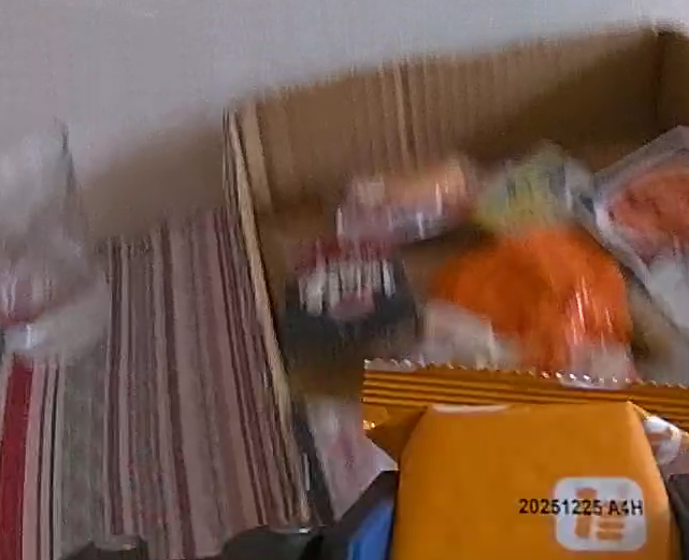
Operator: Can you tell me whether pixel (x=81, y=518) or pixel (x=221, y=238) is closer to the camera?
Robot: It's pixel (x=81, y=518).
Operator: Who is nearer to the camera, pixel (x=426, y=525) or pixel (x=204, y=109)?
Robot: Pixel (x=426, y=525) is nearer.
Operator: Depth comparison between pixel (x=143, y=252) and pixel (x=17, y=60): which is farther?
Robot: I think pixel (x=143, y=252).
Operator: Tell me how far into the scene pixel (x=280, y=8) sits, measured from the camera.
Robot: I'd estimate 0.383 metres.
Operator: Please determine how far apart pixel (x=280, y=8) and pixel (x=17, y=60) are.
Robot: Estimated: 0.136 metres.
